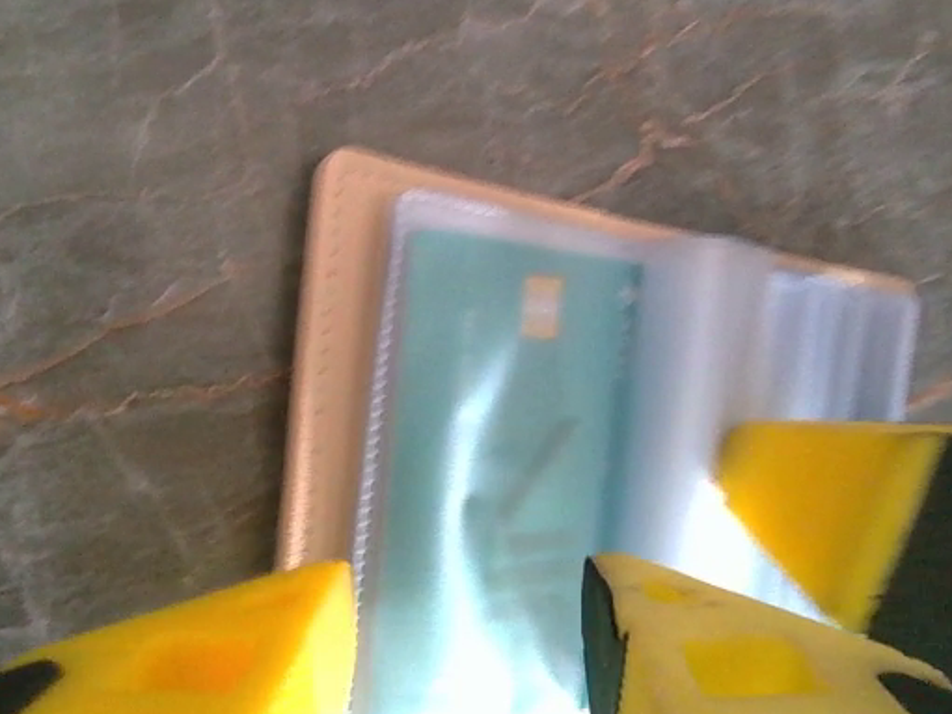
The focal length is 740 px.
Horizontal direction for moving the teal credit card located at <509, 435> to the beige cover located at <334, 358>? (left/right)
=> left
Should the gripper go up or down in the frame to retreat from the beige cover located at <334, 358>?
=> down
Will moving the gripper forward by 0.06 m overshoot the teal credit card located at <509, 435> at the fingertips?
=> yes
